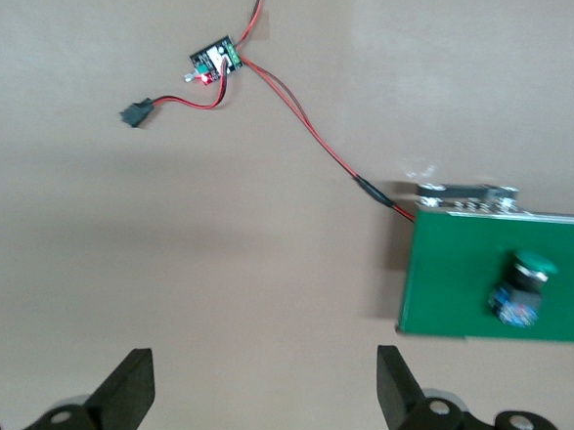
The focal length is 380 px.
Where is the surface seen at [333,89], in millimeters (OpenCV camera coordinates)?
(54, -144, 433)

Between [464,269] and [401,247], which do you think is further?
[401,247]

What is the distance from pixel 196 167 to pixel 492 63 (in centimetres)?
36.4

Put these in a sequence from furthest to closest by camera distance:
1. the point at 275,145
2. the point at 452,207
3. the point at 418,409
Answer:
the point at 275,145 > the point at 452,207 > the point at 418,409

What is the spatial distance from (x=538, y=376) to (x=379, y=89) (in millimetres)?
470

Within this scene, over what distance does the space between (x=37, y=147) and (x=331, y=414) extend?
53.5 cm

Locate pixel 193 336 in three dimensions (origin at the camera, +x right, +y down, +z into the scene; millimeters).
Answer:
(-129, 167, 523)

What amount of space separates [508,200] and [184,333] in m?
0.444

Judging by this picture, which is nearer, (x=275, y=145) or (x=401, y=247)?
(x=275, y=145)

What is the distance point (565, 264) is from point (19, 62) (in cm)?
65.4

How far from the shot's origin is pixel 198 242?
1.592 ft

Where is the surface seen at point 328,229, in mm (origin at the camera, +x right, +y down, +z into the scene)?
(52, 18, 480)

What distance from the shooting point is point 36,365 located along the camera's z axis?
0.536 m

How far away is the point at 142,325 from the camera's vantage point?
0.518 metres

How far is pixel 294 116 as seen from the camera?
0.442m

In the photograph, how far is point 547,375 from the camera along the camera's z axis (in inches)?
21.26

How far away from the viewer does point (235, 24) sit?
0.414m

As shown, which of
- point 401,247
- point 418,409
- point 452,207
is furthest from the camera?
point 401,247

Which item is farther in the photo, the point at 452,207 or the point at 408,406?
the point at 452,207

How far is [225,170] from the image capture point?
46.0cm

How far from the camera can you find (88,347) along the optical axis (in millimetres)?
528

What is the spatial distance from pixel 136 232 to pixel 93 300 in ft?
0.389

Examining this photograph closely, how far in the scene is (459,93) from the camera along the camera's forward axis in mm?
433
